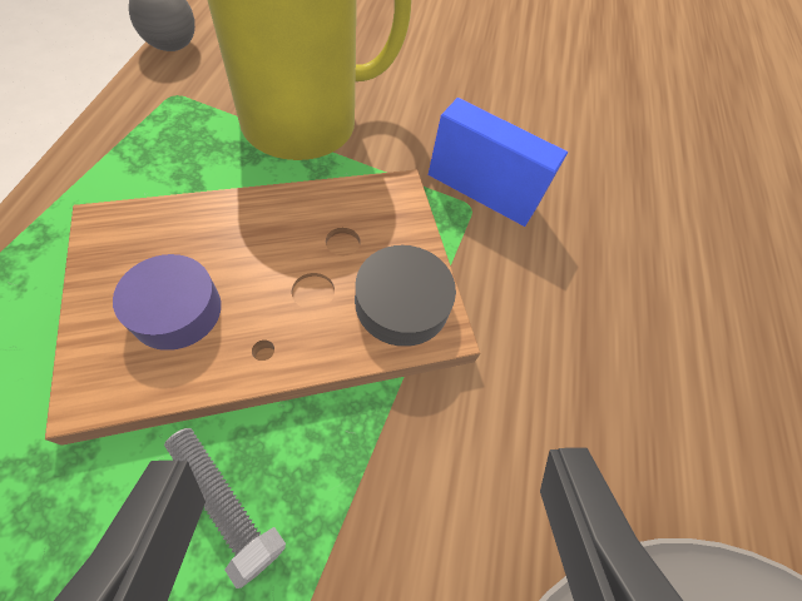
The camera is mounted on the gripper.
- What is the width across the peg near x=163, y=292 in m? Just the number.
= 0.04
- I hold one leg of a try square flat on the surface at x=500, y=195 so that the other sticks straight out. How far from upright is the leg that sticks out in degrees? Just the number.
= 90
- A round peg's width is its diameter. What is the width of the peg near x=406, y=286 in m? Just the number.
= 0.05
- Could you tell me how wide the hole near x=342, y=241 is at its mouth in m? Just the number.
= 0.02
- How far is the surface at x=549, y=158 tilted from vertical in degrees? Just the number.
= 90
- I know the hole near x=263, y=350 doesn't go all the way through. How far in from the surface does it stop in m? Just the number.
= 0.01
